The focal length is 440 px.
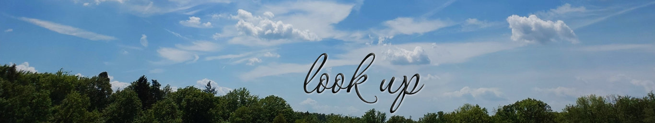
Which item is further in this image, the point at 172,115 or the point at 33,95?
the point at 172,115

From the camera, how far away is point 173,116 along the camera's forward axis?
71.4 meters

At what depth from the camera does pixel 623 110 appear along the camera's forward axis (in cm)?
7300

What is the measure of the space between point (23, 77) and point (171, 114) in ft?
68.2

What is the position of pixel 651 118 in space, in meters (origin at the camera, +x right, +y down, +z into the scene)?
(47.51, 8.40, 65.19)

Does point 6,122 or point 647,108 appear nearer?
point 6,122

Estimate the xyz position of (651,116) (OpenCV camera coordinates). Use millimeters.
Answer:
(48011, 8138, 65875)

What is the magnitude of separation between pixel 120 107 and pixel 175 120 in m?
7.80

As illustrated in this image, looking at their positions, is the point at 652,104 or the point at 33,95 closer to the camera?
the point at 33,95

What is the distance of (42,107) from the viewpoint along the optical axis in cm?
5281

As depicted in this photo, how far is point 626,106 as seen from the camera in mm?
73500

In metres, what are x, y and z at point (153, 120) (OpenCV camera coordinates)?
(-24.55, 8.27, 62.59)

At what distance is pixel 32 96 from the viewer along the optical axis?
52.3m

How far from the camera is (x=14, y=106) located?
47531 mm

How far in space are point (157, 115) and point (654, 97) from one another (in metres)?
79.5

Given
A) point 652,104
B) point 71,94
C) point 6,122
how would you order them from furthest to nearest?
point 652,104 > point 71,94 > point 6,122

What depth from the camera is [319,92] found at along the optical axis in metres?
36.7

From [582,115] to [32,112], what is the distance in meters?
83.0

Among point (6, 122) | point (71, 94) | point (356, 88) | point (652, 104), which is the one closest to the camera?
point (356, 88)

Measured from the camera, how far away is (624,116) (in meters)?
72.6

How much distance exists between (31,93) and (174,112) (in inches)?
853

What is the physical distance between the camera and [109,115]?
6356cm

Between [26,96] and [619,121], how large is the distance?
282 ft
